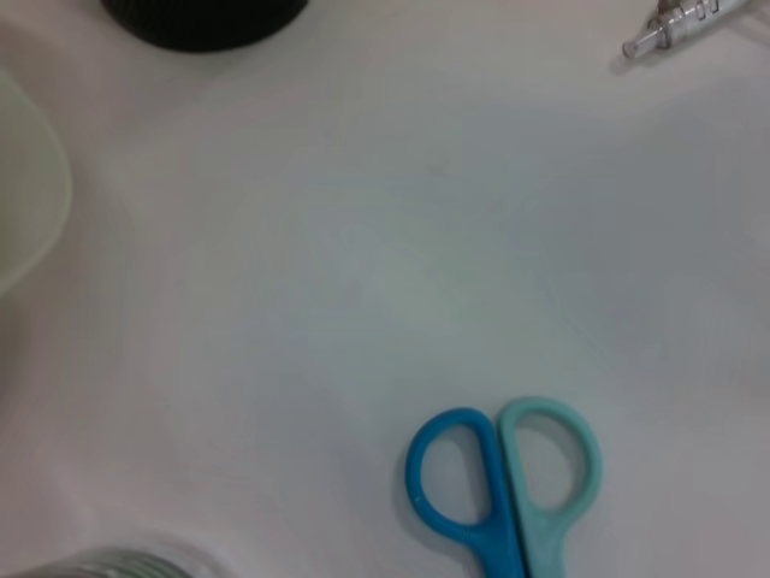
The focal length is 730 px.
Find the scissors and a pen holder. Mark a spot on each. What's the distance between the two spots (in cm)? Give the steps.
Scissors: pixel (517, 542), depth ≈ 19.9 cm
Pen holder: pixel (177, 24), depth ≈ 22.5 cm
Offset in the image plane ≈ 17.9 cm
Depth offset = 22.5 − 19.9 = 2.6 cm
Distance = √(offset in the image plane² + depth offset²) = √(17.9² + 2.6²) = 18.1 cm
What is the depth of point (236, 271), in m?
0.220
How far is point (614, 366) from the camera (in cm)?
21.3
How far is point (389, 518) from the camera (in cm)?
20.4
